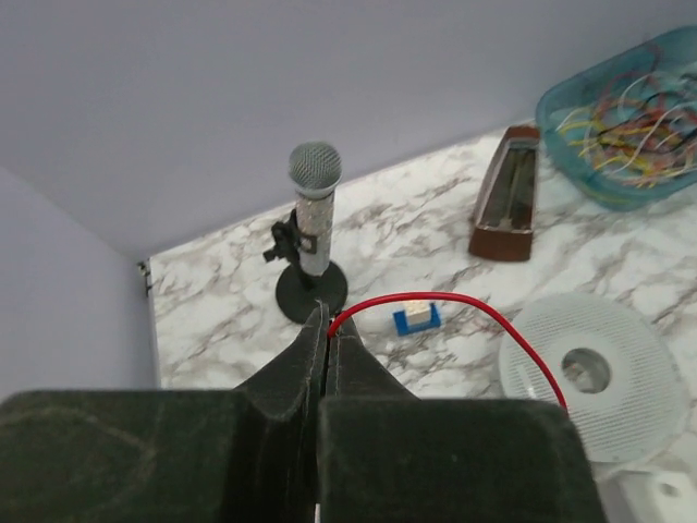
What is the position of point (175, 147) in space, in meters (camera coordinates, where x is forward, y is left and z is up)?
(0.603, 0.250, 0.169)

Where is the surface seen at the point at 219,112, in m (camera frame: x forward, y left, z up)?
(0.579, 0.180, 0.210)

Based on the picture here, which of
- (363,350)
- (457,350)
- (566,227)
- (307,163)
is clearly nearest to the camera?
(363,350)

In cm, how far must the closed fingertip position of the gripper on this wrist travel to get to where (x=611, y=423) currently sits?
46.5

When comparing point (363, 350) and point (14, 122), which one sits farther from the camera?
point (14, 122)

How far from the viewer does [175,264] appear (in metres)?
0.74

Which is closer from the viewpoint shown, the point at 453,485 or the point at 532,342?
the point at 453,485

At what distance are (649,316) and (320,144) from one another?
51.3 cm

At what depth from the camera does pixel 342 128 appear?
26.29 inches

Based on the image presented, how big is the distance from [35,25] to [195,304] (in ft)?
1.36

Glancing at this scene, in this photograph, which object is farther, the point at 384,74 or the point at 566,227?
the point at 566,227

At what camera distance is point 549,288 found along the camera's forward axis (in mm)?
621

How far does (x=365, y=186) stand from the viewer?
2.490 feet

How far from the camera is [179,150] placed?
24.03 inches

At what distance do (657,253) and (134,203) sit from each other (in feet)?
2.61

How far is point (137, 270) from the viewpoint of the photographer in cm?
78.1

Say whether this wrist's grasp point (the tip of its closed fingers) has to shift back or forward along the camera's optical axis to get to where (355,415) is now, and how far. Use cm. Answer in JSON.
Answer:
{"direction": "back", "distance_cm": 11.6}

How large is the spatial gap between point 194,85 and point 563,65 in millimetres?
581

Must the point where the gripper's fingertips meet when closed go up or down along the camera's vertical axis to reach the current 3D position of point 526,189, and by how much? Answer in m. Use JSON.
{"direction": "up", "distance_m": 0.119}

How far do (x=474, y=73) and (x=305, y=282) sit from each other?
41.3 cm

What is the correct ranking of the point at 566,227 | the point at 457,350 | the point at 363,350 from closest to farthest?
the point at 363,350
the point at 457,350
the point at 566,227

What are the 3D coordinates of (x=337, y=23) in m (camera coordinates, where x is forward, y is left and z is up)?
(0.522, 0.018, 0.300)

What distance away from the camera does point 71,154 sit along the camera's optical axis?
560 millimetres

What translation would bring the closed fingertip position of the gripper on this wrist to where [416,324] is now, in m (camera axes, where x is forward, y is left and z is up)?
(0.444, -0.097, -0.061)

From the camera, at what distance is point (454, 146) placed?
2.522 feet

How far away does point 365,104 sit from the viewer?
25.26 inches

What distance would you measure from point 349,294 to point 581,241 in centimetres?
36.4
